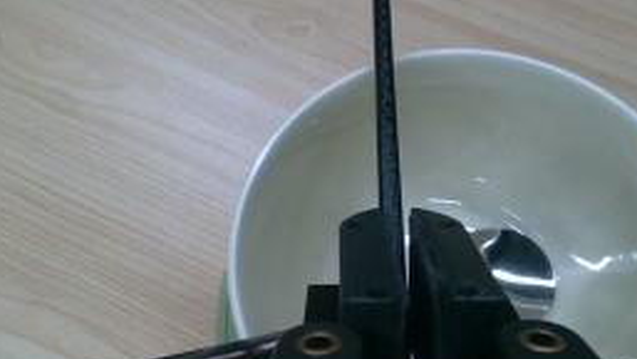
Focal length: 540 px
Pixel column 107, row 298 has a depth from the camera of two hundred three millimetres.
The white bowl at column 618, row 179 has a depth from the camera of one hundred fifty millimetres.
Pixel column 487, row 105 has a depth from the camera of one hundred sixty-three millimetres.
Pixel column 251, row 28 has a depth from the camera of two hundred sixty millimetres.
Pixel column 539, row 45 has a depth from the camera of two hundred forty-four millimetres.
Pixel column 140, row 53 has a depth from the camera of two hundred fifty-eight millimetres.
